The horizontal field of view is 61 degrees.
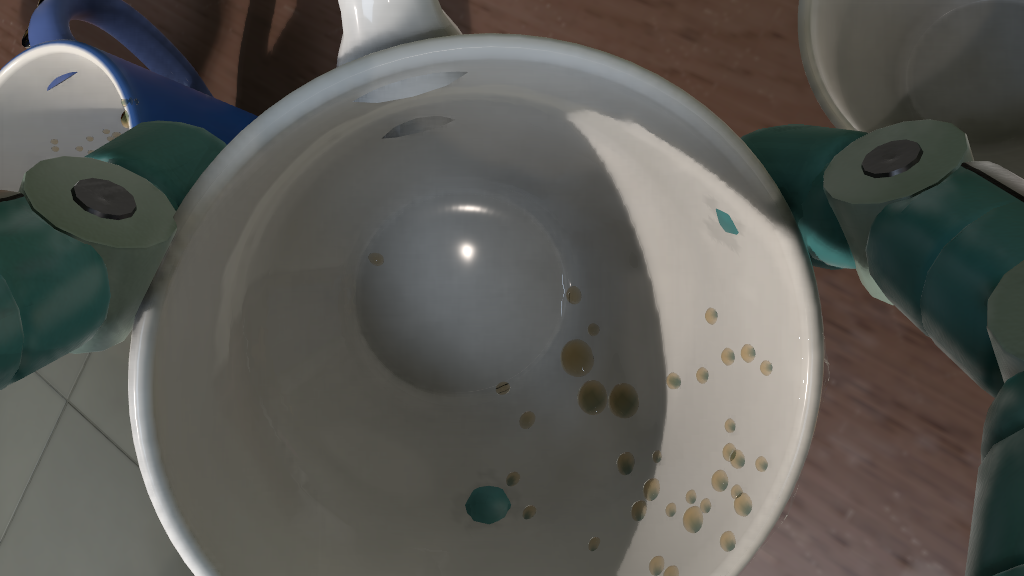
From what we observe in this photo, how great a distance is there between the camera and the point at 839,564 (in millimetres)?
249

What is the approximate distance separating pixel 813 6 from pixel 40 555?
1.65 meters

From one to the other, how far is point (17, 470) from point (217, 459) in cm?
166.8

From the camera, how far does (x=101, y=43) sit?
38.7 centimetres

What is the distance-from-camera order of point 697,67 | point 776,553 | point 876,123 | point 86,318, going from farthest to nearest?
point 697,67 > point 776,553 > point 876,123 > point 86,318

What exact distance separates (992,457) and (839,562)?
7.86 inches

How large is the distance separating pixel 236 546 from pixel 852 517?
0.19 meters

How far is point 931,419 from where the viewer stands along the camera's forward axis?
242 millimetres

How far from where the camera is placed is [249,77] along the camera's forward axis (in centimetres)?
35.1

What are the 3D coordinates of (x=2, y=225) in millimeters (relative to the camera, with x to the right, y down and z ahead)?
(-49, -6, 84)

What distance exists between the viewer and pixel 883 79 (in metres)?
0.24

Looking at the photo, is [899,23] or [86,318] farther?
[899,23]

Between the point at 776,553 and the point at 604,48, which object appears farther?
the point at 604,48

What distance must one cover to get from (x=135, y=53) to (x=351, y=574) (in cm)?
25.8

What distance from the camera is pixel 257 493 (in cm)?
12.8

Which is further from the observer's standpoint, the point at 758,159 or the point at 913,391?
the point at 913,391

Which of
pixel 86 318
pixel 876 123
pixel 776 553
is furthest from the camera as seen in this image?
pixel 776 553

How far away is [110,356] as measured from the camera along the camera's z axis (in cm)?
146.7

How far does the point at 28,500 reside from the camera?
1.52m

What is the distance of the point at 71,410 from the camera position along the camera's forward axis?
4.900 ft

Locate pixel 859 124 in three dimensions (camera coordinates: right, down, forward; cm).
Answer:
(9.1, -4.3, 22.9)

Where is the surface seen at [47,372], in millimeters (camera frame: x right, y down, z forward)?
(-814, 148, 1524)

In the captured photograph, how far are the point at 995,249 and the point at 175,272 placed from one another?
0.09 metres
